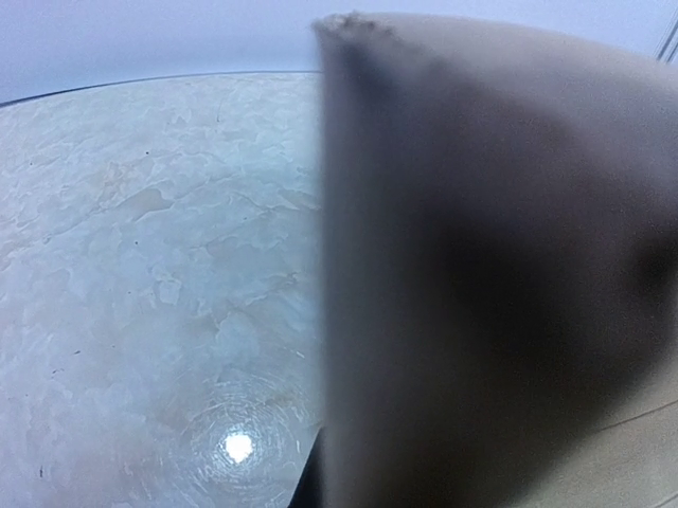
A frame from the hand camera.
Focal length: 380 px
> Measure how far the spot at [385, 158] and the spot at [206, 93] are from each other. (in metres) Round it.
About 0.19 metres.
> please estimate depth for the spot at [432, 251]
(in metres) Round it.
About 0.25 metres.
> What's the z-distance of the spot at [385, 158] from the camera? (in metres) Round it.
About 0.30 metres.
